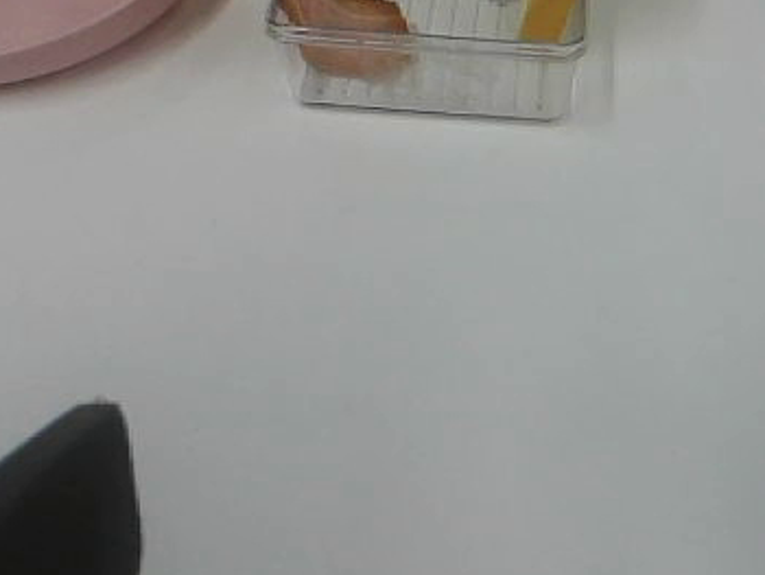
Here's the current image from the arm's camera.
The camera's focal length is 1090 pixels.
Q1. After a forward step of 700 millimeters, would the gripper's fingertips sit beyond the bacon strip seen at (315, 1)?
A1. Yes.

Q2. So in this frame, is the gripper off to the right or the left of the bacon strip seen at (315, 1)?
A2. right

